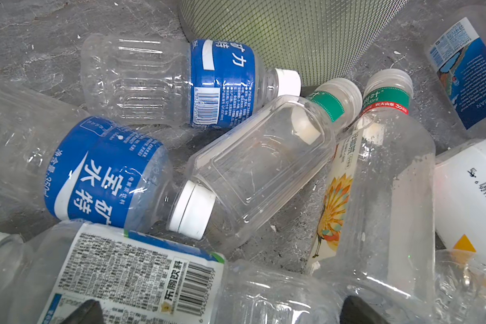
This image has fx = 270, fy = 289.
[request] After turning the image 90 degrees counterclockwise, is the white-labelled bottle at [380, 265] above or below the white barcode label at [206, 104]?
A: below B: above
[reply] B: above
[request] To find the white-labelled bottle at [380, 265] in the image after spotting the white barcode label at [206, 104], should I look left or right?
A: right B: left
[reply] A: right
[request] If the gripper ignored the item closer to the image's top edge, which of the white barcode label at [206, 104] or the white printed label at [154, 287] would it pick?
A: the white barcode label B: the white printed label
[reply] B: the white printed label
[request] If a photographer sorted just the white printed label at [154, 287] and the white bottle at [174, 82] into near and far layers, would the white printed label at [154, 287] go in the background or the foreground?
A: the foreground B: the background
[reply] A: the foreground
[request] The white printed label at [154, 287] would linger in the frame longest under a pan in which direction, left or right?
A: left B: right
[reply] A: left
